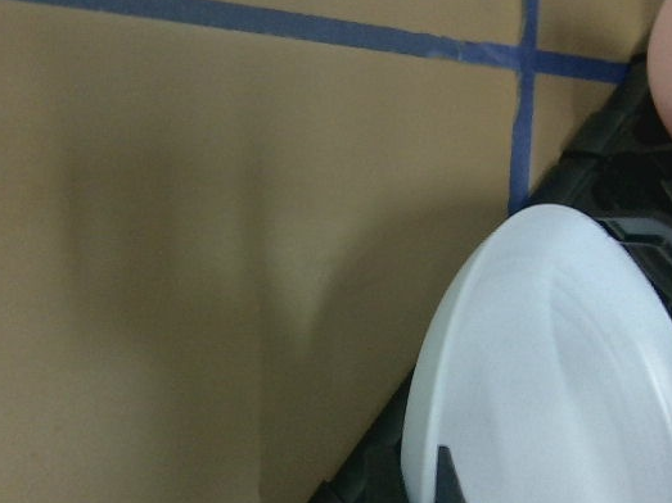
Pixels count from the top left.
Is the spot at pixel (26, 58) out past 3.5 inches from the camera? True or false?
true
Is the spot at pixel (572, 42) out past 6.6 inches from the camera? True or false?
true
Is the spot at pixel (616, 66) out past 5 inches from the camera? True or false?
true
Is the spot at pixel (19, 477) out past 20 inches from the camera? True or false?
false
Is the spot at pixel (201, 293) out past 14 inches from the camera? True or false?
false
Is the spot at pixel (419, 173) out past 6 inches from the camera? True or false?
true
